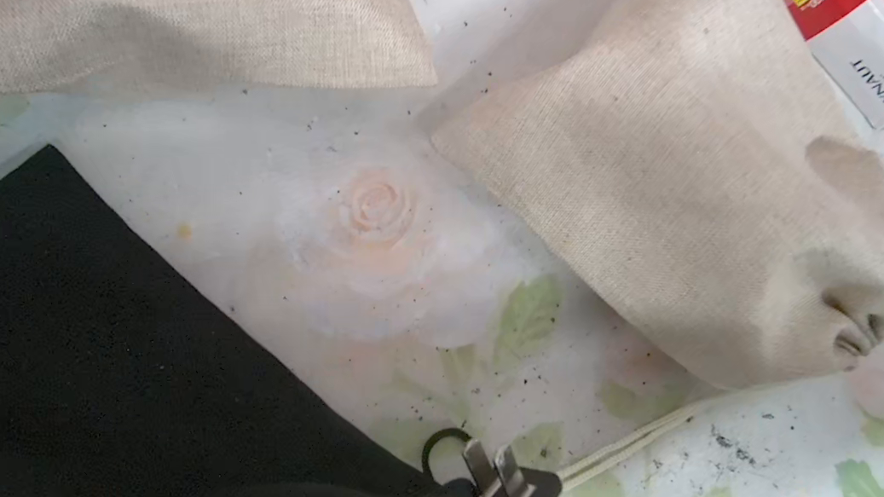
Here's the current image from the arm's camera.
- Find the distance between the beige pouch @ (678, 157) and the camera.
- It's roughly 9.4 in from the lens.
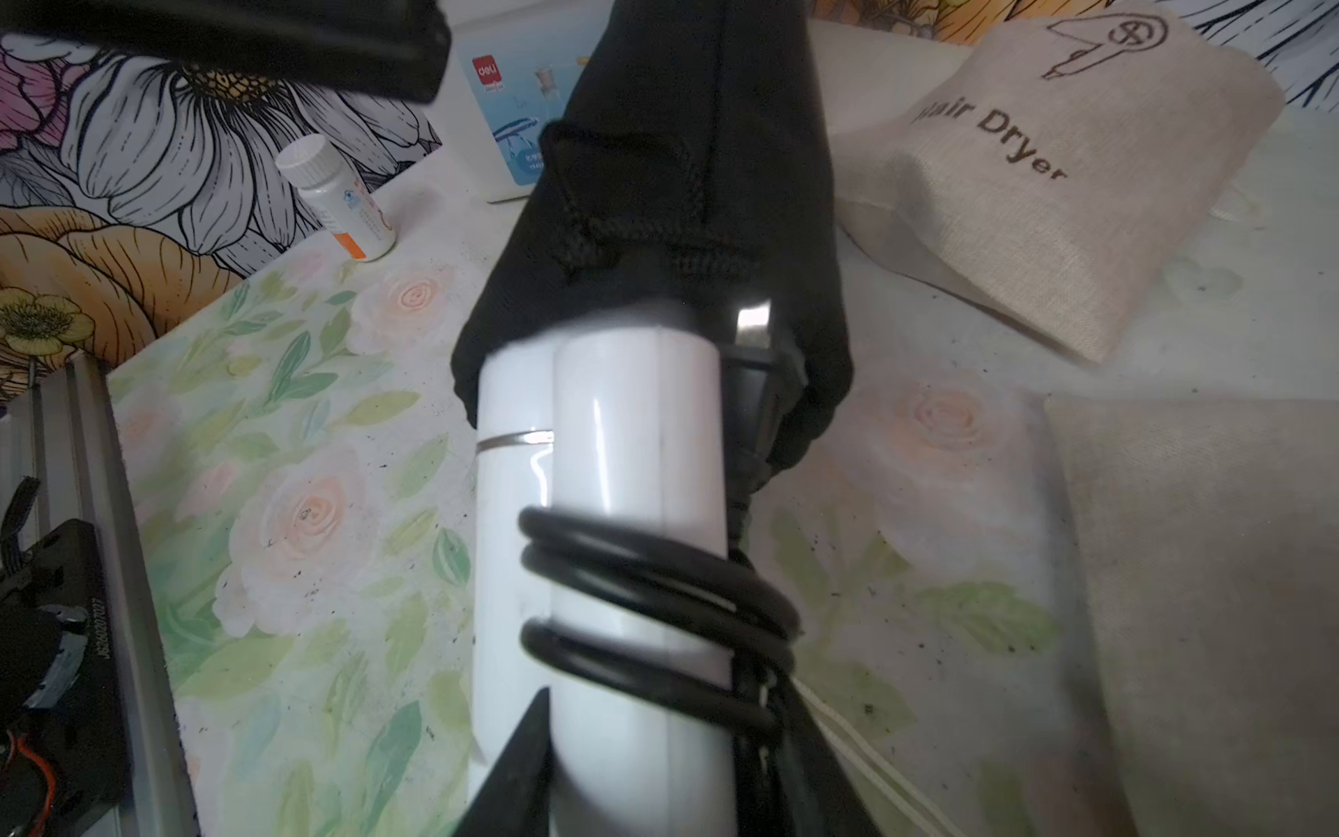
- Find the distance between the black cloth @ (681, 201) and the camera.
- It's roughly 4.4 in from the lens.
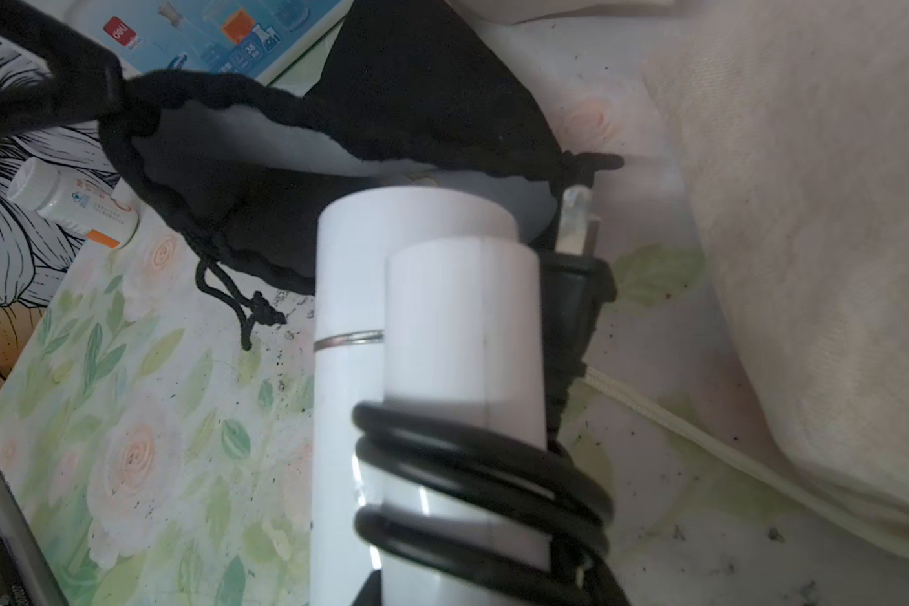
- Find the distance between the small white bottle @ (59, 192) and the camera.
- It's roughly 14.5 in from the lens.
